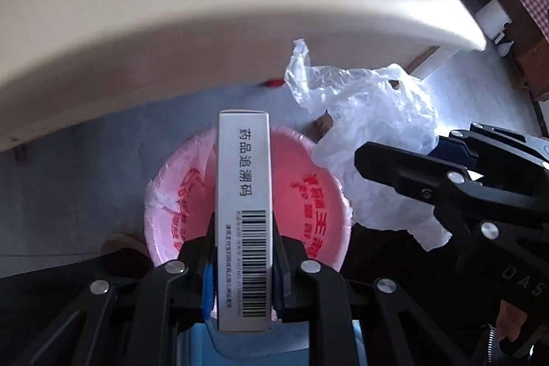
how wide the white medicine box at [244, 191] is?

2.0 cm

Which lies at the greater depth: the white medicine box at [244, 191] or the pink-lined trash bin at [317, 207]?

the pink-lined trash bin

